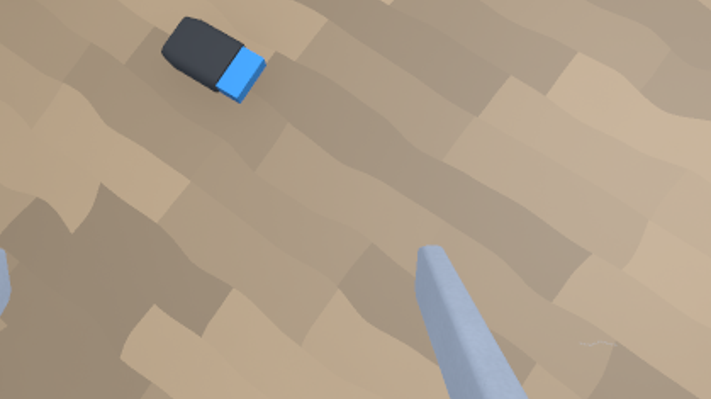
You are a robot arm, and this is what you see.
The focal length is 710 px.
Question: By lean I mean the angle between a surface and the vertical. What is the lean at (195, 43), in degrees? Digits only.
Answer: 90

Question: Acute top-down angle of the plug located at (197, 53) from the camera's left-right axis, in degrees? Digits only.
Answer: 32

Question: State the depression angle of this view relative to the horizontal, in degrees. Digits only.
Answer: 78

